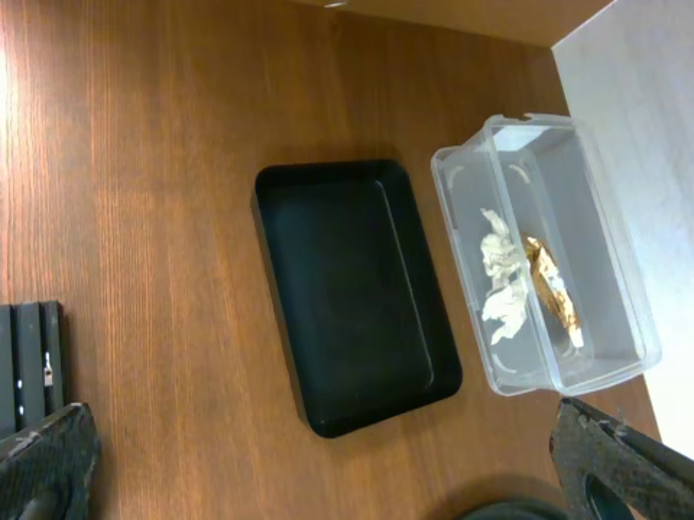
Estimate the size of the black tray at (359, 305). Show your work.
True size: about 28.0 cm
Edge pixels: (320, 165), (389, 416)
Size in pixels = sqrt((389 - 320)^2 + (416 - 165)^2) = 260 px
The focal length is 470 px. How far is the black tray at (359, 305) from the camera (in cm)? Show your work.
Distance = focal length * true size / size in pixels = 470 * 28.0 / 260 = 50.6 cm
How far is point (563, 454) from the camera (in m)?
0.092
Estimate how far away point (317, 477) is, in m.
0.453
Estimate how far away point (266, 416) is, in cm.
44.7
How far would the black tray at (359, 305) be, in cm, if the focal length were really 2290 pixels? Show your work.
Distance = focal length * true size / size in pixels = 2290 * 28.0 / 260 = 246.6 cm
